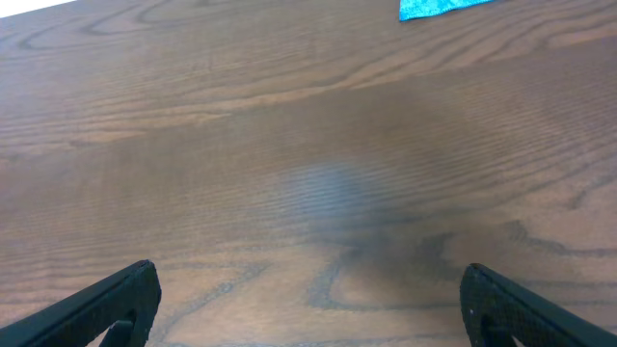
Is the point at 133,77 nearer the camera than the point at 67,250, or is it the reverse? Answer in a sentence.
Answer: The point at 67,250 is nearer.
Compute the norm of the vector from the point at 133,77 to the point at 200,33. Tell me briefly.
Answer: Best guess: 11.2 cm.
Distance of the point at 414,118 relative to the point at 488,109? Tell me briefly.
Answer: About 7.3 cm apart.
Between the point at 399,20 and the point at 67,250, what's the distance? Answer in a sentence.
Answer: They're about 45.6 cm apart.
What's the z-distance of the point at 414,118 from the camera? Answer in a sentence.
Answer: It's roughly 32.2 cm from the lens.
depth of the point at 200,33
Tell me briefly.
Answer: Approximately 44.8 cm.
